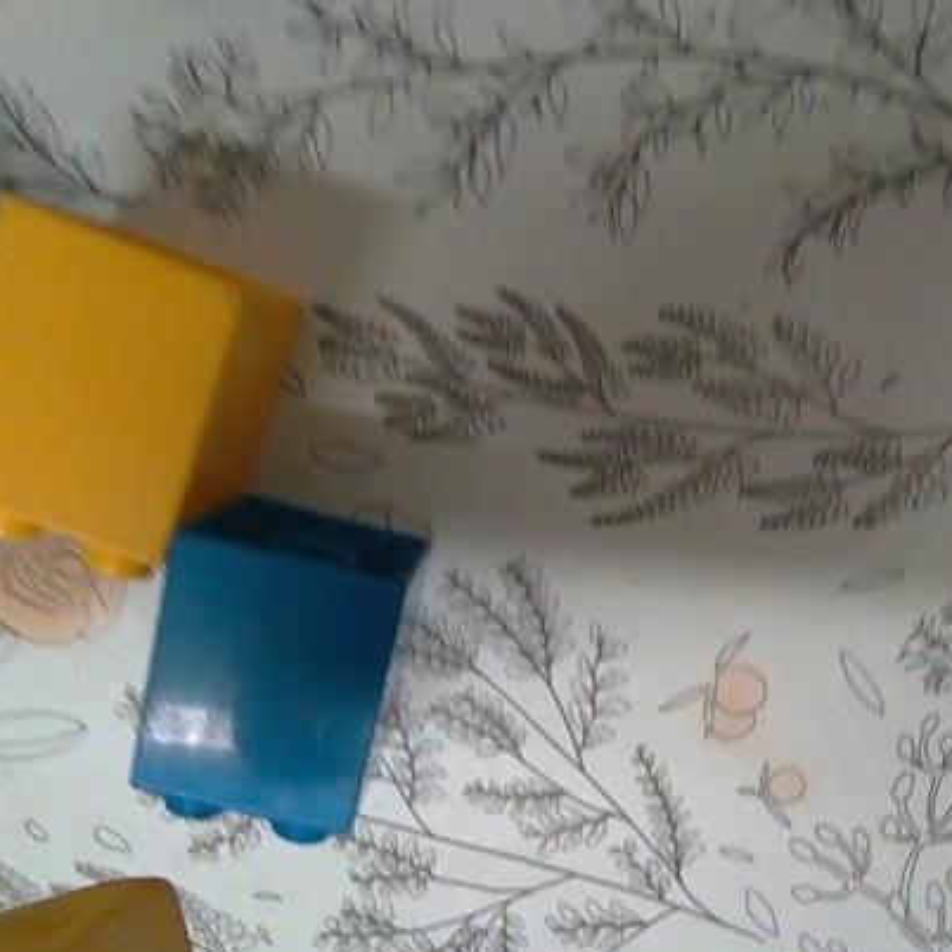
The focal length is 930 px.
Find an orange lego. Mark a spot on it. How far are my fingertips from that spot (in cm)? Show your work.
Where the fingertips would meet: pixel (582, 919), depth ≈ 9.3 cm
Orange lego: pixel (119, 365), depth ≈ 11.5 cm
Ahead = object depth - fingertip depth = 11.5 - 9.3 = 2.2 cm
Right of the fingertips ≈ -5.8 cm
Down from the fingertips ≈ -6.1 cm
Straight-line distance = sqrt(ahead^2 + right^2 + down^2) = sqrt(2.2^2 + (-5.8)^2 + (-6.1)^2) = 8.7 cm
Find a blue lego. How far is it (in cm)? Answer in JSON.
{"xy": [282, 593], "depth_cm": 12.2}
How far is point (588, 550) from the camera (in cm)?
15.5
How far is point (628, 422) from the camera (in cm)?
15.0
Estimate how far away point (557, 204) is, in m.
0.143
